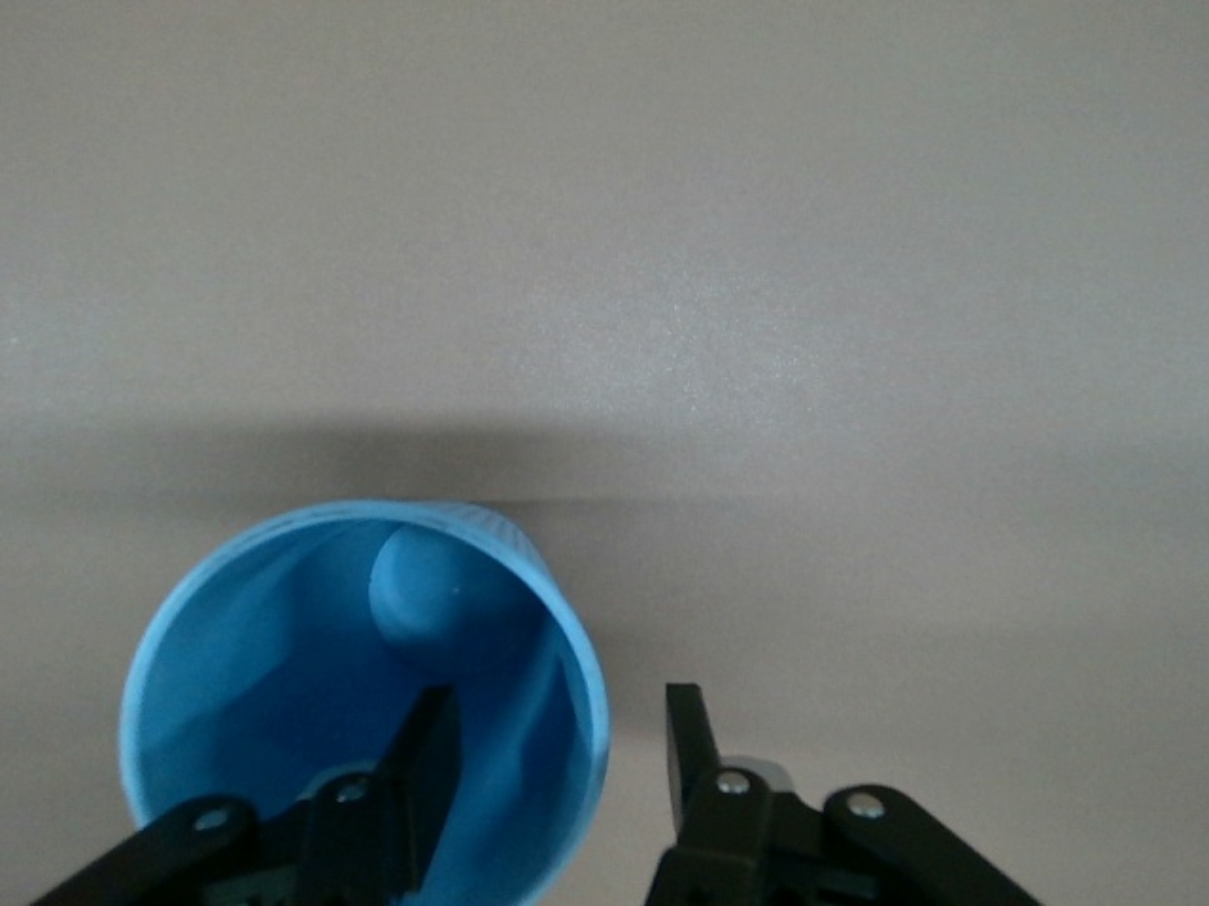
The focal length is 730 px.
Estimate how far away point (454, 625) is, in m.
0.23
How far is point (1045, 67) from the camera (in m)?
0.22
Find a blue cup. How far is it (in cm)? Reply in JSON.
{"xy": [278, 671], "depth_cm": 17.2}
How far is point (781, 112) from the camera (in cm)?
22.0
